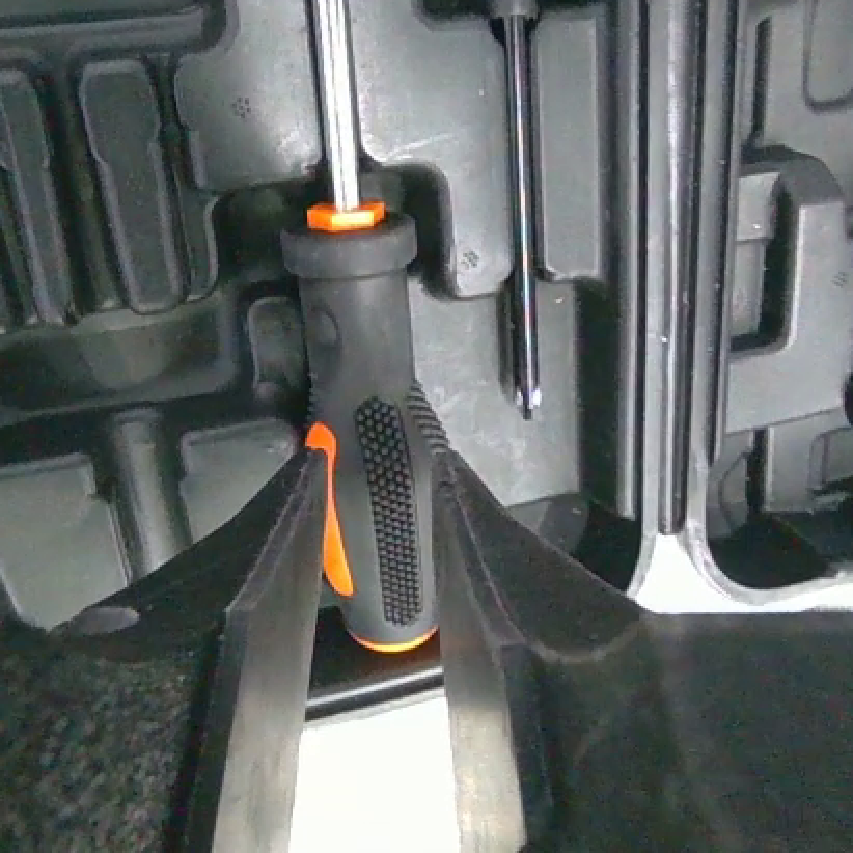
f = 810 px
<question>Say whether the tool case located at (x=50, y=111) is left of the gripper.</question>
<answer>Yes.</answer>
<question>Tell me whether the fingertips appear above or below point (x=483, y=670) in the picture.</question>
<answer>Above.</answer>
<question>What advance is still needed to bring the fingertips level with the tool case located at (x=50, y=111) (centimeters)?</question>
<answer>About 3.5 cm.</answer>
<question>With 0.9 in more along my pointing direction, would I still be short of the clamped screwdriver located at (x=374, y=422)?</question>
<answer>No.</answer>
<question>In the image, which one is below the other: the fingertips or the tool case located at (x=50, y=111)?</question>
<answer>The fingertips.</answer>
